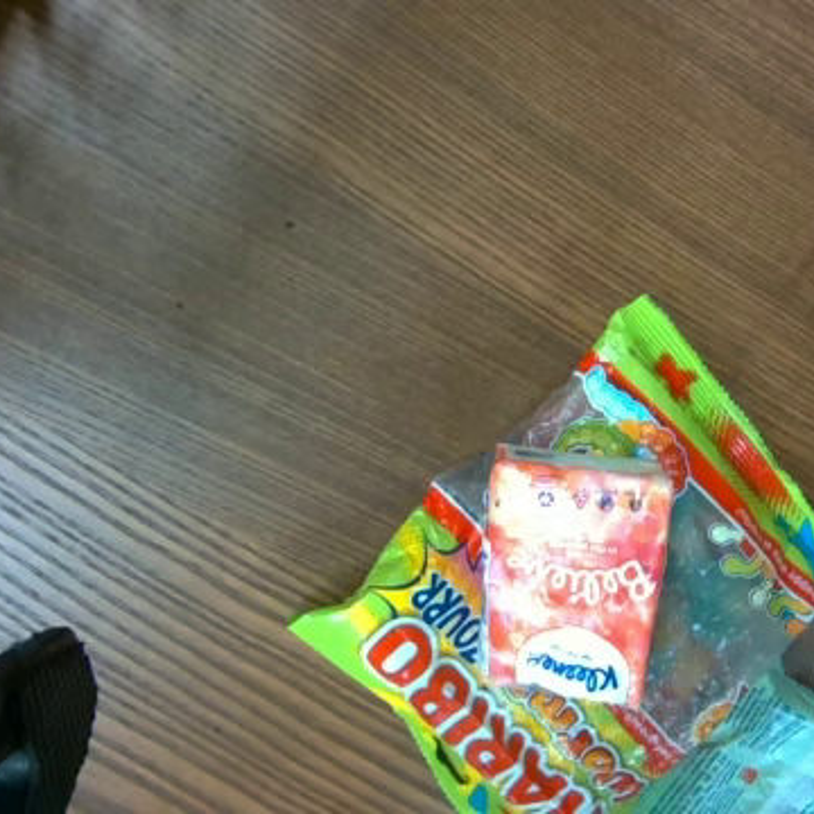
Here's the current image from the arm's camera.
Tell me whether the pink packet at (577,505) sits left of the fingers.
No
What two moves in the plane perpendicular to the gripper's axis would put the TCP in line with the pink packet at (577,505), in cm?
3.3 to the right, 4.4 down
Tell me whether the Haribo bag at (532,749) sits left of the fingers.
No
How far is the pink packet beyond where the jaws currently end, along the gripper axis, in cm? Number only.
10.4
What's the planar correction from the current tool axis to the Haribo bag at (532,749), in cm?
2.4 to the right, 14.1 down
